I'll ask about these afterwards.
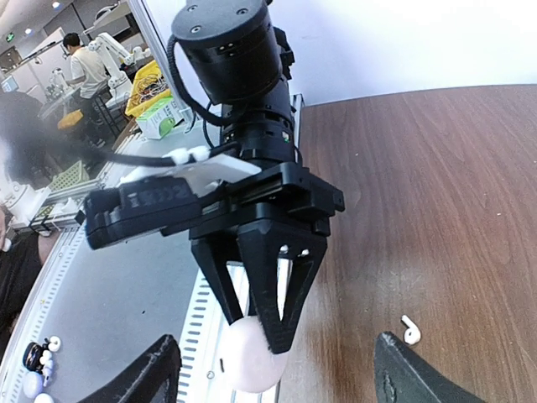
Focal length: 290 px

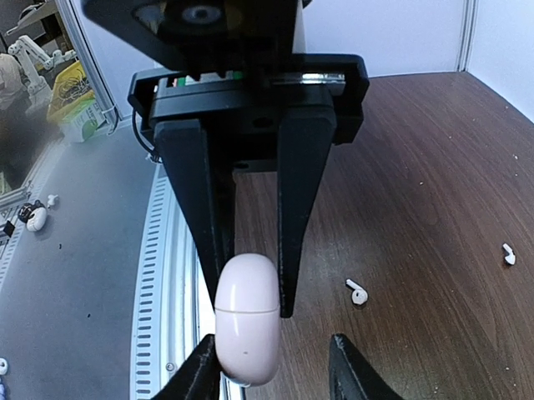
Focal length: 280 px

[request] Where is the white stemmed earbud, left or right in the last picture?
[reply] right
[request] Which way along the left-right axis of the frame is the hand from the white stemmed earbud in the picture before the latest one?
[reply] left
